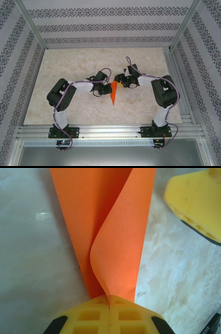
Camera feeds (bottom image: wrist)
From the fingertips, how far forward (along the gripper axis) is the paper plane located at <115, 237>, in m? 0.016 meters
